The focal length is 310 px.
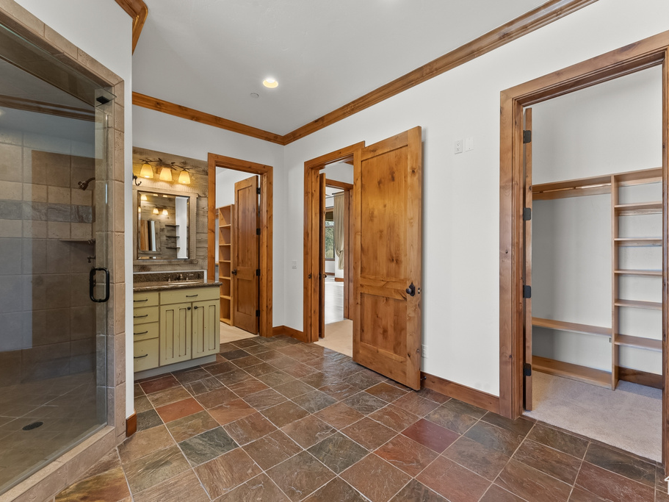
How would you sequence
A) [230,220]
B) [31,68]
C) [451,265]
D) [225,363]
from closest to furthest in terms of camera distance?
1. [31,68]
2. [451,265]
3. [225,363]
4. [230,220]

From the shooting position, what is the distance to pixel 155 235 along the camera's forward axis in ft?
11.4

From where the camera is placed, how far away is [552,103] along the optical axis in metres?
3.08

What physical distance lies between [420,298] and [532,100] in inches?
68.2

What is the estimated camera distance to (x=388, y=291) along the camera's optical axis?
3023mm

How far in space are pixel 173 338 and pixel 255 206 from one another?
2103 millimetres

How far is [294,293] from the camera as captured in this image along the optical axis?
4.37 metres

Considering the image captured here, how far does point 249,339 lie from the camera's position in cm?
428

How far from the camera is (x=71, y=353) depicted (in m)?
1.98

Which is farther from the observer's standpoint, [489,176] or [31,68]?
[489,176]

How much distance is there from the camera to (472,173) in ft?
8.39

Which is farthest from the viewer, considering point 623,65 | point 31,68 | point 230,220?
point 230,220

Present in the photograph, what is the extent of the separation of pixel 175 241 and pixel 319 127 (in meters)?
2.27

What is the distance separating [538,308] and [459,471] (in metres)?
2.38

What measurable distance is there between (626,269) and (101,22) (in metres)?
4.58

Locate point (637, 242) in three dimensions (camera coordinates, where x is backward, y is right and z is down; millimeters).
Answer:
(-2963, 2757, -75)

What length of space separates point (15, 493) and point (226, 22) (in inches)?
117

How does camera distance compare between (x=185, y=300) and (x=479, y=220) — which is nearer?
(x=479, y=220)

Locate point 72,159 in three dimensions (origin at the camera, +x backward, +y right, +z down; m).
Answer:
(-1.97, -1.73, -0.61)

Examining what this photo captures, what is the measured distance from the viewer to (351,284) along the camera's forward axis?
18.4ft

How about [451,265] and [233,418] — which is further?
[451,265]

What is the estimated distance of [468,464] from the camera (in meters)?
1.83

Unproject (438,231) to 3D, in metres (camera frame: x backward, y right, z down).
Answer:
(-2.79, 0.91, -0.17)
